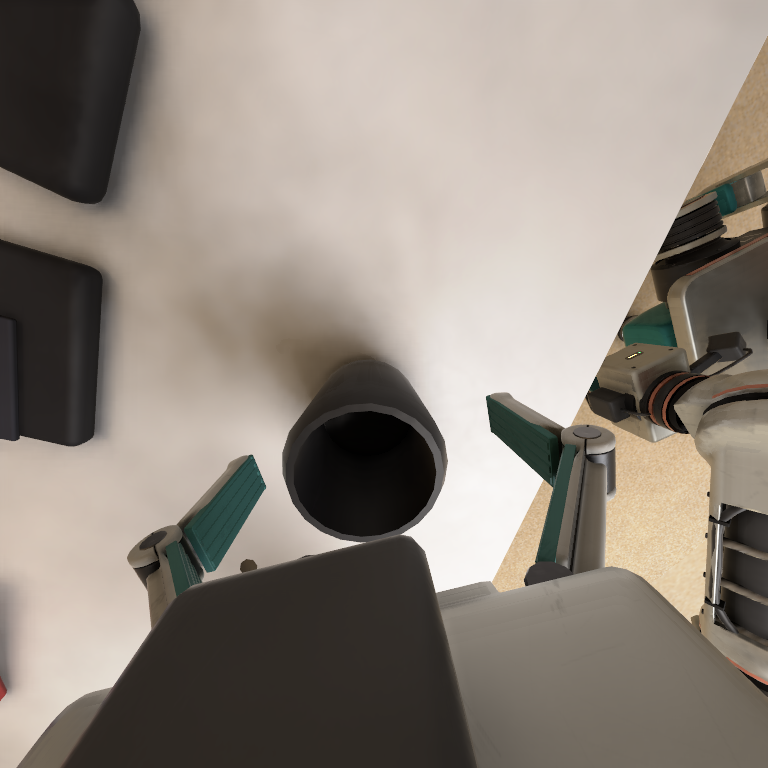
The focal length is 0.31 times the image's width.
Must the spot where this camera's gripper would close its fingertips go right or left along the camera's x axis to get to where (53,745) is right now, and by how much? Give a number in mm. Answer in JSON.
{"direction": "left", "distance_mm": 40}

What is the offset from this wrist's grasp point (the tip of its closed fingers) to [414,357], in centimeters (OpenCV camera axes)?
(3.3, -5.9, 7.3)

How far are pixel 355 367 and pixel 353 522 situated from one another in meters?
0.104

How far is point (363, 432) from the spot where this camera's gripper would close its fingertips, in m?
0.069

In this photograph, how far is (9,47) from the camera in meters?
0.155

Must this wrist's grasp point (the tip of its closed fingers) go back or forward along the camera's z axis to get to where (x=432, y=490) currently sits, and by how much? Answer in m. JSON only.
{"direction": "back", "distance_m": 0.018}

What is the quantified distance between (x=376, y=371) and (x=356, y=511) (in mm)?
92

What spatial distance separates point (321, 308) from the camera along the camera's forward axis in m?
0.228

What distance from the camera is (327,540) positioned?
0.287 metres

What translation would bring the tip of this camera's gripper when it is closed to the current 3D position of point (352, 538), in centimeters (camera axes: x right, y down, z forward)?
(-1.1, 5.2, -1.4)

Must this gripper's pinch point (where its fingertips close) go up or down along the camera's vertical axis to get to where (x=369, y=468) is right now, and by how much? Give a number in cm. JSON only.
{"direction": "down", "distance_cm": 3.3}

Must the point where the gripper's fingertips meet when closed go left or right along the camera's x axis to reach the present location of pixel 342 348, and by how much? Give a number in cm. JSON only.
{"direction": "left", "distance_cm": 2.9}

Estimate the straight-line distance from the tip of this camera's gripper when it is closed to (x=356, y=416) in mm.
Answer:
66

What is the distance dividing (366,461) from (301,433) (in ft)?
0.352

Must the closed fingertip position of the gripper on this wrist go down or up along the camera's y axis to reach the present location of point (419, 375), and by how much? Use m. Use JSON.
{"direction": "up", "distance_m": 0.043}

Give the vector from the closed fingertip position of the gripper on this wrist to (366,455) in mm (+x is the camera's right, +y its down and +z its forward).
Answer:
(-9, 28, 73)

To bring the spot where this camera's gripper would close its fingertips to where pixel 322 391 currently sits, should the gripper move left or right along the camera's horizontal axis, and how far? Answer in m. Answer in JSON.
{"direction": "left", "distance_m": 0.032}

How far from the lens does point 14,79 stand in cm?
15.9

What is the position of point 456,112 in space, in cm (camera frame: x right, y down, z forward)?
(5.2, -19.6, 19.7)

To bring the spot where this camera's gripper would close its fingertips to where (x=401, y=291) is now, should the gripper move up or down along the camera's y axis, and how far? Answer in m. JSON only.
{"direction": "up", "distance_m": 0.112}
